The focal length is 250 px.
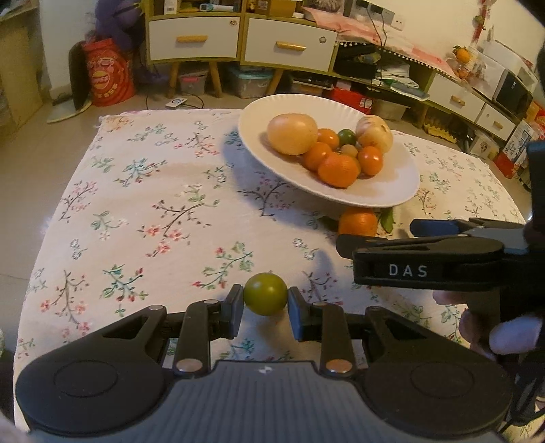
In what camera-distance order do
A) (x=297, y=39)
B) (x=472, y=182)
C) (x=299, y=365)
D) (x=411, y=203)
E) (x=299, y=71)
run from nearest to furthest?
(x=299, y=365) < (x=411, y=203) < (x=472, y=182) < (x=297, y=39) < (x=299, y=71)

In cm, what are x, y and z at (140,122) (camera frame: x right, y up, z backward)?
(-16.9, 15.0, -29.2)

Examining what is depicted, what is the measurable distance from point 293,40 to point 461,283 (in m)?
1.05

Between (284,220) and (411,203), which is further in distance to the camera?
(411,203)

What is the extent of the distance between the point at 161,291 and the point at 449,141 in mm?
1686

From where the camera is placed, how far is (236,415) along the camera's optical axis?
4.4 cm

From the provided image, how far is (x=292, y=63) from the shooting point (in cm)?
87.1

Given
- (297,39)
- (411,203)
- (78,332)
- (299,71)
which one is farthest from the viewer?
(299,71)

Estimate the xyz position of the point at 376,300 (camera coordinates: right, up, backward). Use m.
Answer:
(0.093, -0.056, -0.193)

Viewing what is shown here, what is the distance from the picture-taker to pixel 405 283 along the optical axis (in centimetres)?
10.7

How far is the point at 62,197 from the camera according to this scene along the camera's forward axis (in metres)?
0.20

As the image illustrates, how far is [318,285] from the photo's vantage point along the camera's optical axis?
195mm

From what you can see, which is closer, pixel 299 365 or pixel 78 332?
pixel 299 365

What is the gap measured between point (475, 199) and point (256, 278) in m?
0.39

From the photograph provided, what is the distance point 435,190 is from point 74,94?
1317mm

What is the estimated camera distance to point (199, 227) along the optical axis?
20.9 cm

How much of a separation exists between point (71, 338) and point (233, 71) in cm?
112.6

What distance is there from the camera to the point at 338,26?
2.393 ft

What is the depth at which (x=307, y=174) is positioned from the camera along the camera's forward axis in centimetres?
24.7

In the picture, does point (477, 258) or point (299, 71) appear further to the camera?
point (299, 71)

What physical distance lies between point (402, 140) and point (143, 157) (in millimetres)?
387

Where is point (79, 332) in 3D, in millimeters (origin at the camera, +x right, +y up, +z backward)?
(-134, -71, -136)

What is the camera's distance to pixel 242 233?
0.700 ft
